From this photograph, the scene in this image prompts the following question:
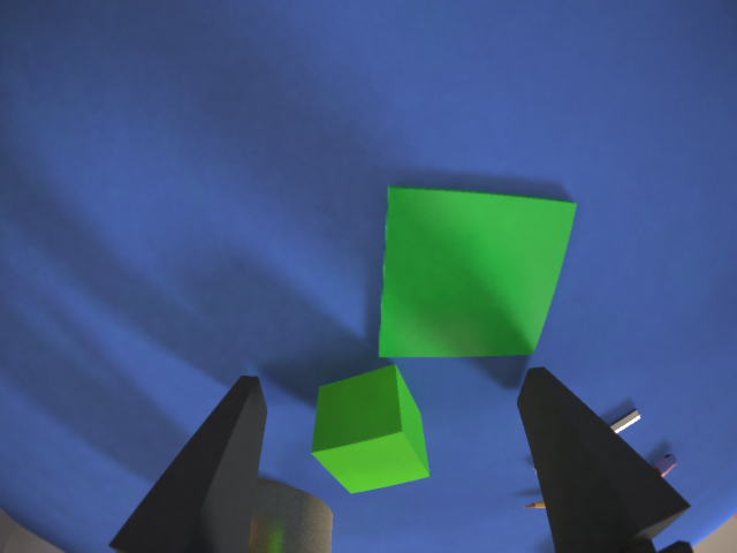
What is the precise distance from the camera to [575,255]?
9.0cm

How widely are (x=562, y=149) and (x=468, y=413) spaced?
3.60 inches

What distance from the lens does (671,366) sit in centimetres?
11.5

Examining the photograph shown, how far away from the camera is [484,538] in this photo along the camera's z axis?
0.19m

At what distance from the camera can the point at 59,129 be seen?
0.227 feet

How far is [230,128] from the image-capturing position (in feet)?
0.24

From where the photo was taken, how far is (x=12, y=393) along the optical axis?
0.411 feet

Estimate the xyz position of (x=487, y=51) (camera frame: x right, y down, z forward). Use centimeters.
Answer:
(2.6, -5.0, 6.6)

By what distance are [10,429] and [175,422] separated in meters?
0.18

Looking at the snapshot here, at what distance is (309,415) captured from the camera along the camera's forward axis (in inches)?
4.64

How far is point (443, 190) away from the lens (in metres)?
0.08

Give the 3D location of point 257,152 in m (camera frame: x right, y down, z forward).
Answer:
(-0.026, -0.028, 0.077)

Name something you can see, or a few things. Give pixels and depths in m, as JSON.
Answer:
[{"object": "cube", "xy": [370, 431], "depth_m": 0.088}, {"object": "tile", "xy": [469, 271], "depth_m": 0.089}]
